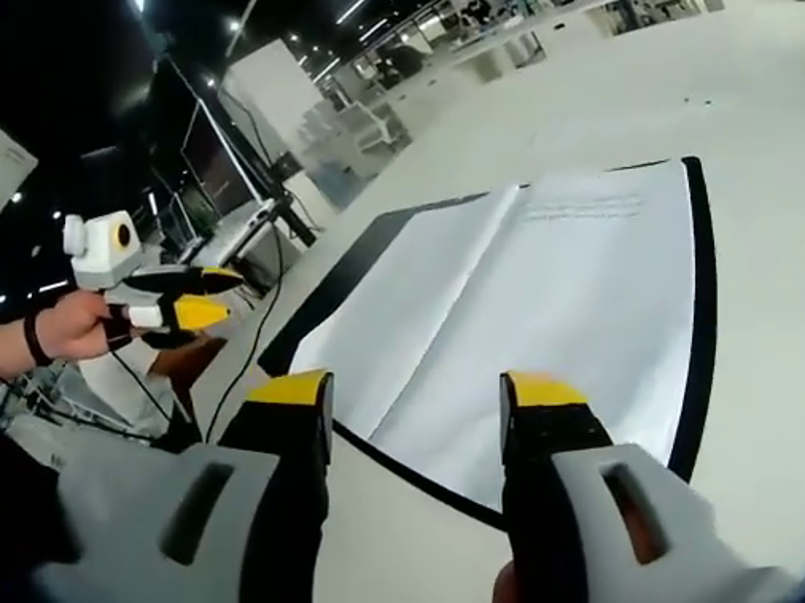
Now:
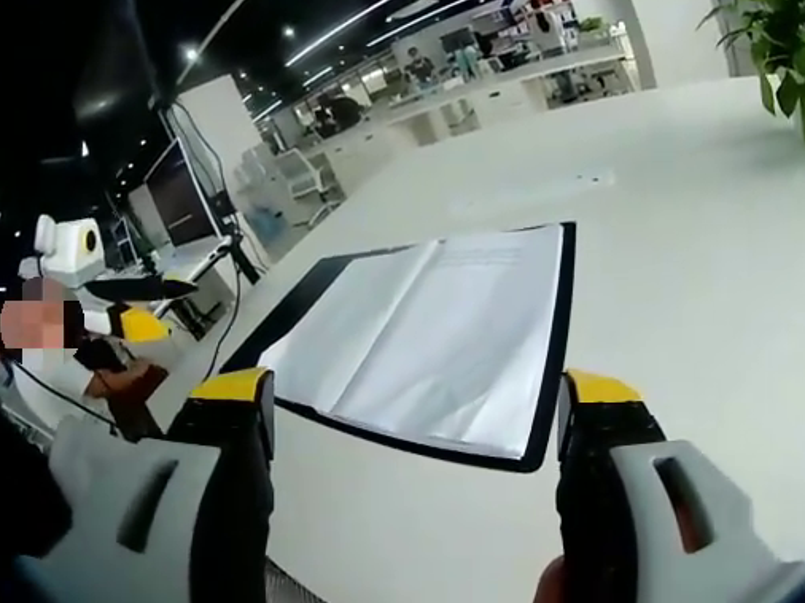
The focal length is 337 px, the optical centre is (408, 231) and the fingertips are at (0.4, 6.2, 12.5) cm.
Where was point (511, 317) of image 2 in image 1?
[638, 284]
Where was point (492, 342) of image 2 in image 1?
[616, 319]
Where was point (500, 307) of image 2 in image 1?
[621, 271]
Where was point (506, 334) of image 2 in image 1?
[634, 307]
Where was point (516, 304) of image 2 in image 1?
[642, 267]
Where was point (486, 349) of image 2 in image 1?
[608, 328]
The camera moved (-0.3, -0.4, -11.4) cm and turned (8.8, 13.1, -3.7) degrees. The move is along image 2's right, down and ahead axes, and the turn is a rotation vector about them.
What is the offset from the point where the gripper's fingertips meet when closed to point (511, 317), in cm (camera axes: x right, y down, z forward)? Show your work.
In image 1: (638, 284)
Lens distortion: too large to triangulate
Depth by eye ≈ 30.6 cm
Right of the camera ≈ 9.9 cm
Down from the camera ≈ 8.2 cm
From the fingertips = (right, down, depth) - fingertips = (9.9, 8.2, 30.6) - (0.4, 6.2, 12.5) = (9.5, 2.0, 18.1) cm
Between the fingers? no
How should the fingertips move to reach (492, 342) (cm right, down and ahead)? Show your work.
In image 1: (616, 319)
Lens distortion: too large to triangulate
Depth by eye ≈ 28.6 cm
Right of the camera ≈ 7.6 cm
Down from the camera ≈ 10.0 cm
From the fingertips = (right, down, depth) - fingertips = (7.6, 10.0, 28.6) - (0.4, 6.2, 12.5) = (7.2, 3.8, 16.1) cm
Between the fingers? no
